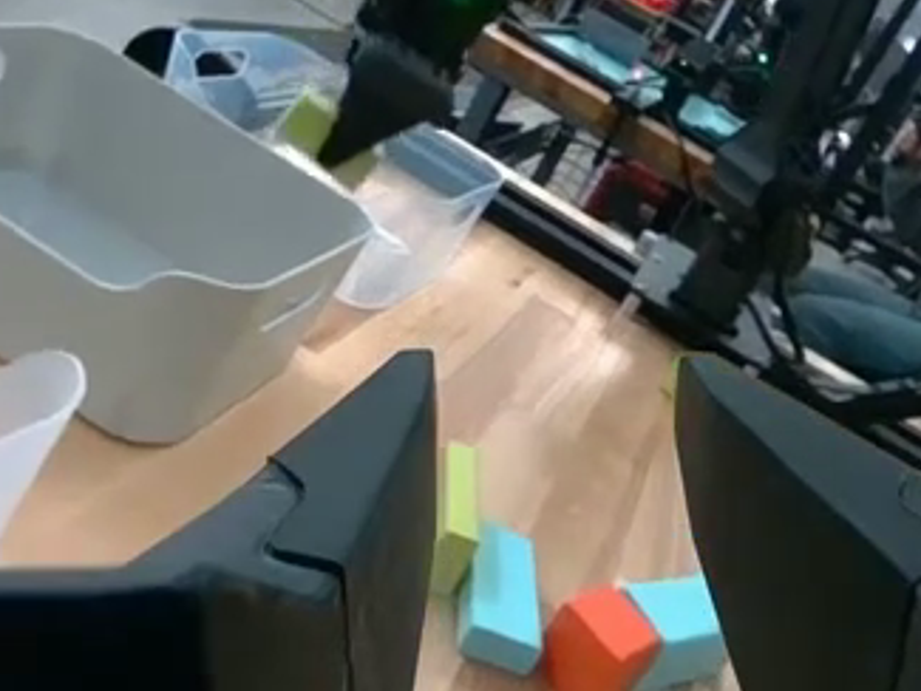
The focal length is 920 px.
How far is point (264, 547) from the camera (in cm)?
6.3
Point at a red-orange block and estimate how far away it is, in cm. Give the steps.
Position in the image: (599, 652)
Endpoints: (550, 684), (641, 612)
Apparent size = √((641 − 550)² + (684 − 612)²) = 116 px
True size ≈ 4.3 cm
Distance from the camera = focal length × true size / apparent size = 920 × 4.3 / 116 = 34.1 cm
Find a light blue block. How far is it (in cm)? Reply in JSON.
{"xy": [500, 598], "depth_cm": 34.6}
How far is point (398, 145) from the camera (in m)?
0.612
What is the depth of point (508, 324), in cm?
61.4
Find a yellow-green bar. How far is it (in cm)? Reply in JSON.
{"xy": [463, 547], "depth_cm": 34.8}
